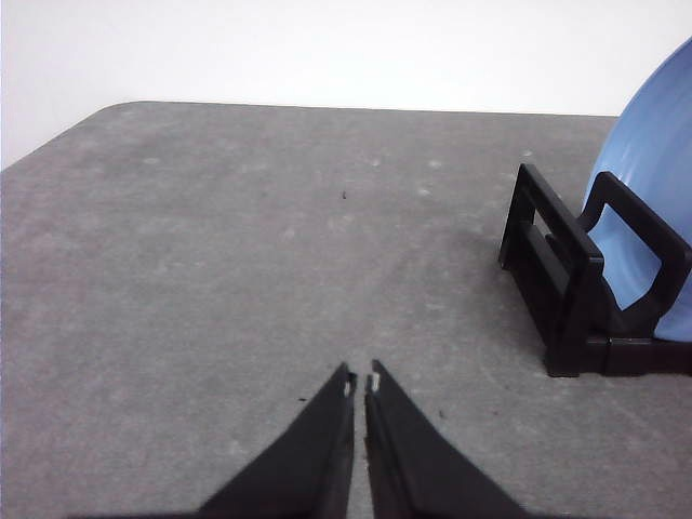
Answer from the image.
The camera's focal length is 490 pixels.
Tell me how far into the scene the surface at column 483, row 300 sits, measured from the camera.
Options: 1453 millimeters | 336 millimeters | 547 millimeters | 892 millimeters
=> 336 millimeters
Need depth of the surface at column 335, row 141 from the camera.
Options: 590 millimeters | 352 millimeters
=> 590 millimeters
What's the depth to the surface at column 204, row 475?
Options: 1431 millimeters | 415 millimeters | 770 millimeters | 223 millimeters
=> 223 millimeters
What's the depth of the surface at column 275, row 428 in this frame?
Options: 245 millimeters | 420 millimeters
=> 245 millimeters
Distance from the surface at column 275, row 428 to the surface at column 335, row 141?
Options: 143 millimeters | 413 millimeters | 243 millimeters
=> 413 millimeters
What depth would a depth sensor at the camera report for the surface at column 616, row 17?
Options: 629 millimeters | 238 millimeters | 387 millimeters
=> 629 millimeters
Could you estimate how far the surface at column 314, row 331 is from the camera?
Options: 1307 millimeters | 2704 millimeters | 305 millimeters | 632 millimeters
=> 305 millimeters
